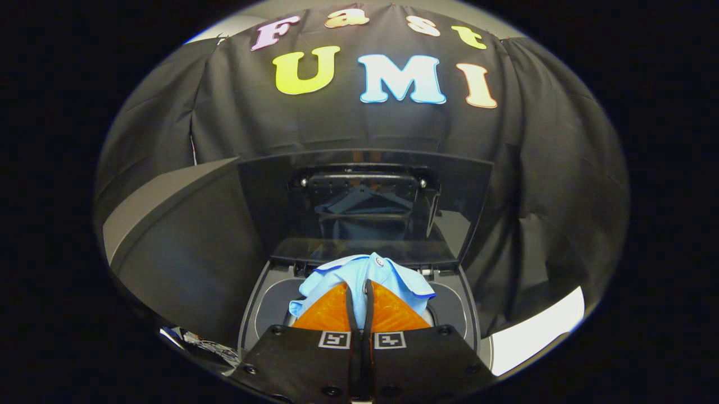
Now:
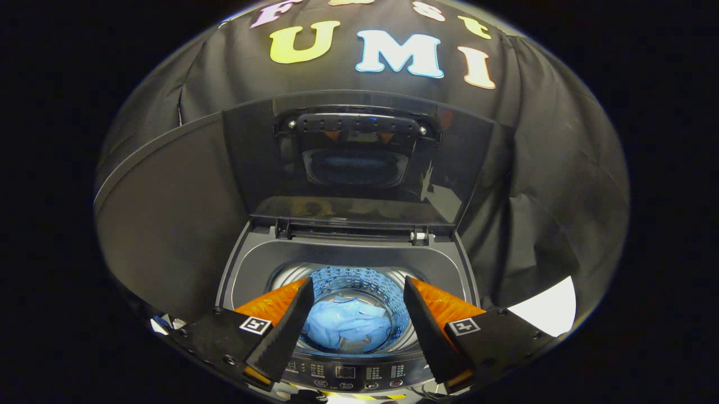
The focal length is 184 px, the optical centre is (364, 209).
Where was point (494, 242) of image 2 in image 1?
[506, 262]
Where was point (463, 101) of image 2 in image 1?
[467, 125]
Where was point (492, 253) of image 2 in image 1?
[505, 273]
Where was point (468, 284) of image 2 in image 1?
[469, 311]
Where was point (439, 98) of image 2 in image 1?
[443, 127]
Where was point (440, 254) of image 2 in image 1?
[444, 287]
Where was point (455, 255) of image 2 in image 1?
[458, 286]
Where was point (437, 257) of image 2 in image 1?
[442, 290]
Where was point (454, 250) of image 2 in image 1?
[457, 282]
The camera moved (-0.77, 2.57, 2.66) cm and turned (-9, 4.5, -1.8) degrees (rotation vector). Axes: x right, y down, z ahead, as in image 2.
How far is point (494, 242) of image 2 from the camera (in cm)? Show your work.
Same point in image 1: (506, 262)
Lens distortion: too large to triangulate
Depth ~ 74.2 cm
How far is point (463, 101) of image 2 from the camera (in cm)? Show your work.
Same point in image 1: (467, 125)
Lens distortion: too large to triangulate
Depth ~ 55.1 cm
